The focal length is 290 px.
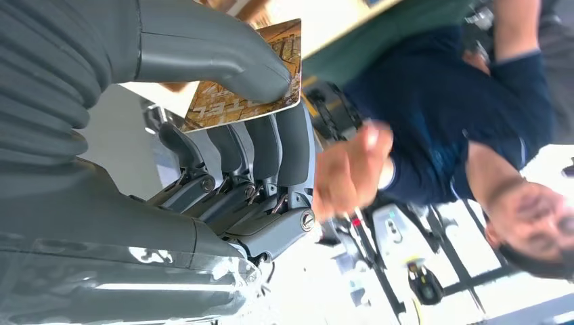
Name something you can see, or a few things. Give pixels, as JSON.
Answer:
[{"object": "brown patterned card", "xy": [220, 105]}]

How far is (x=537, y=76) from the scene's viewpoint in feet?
1.811
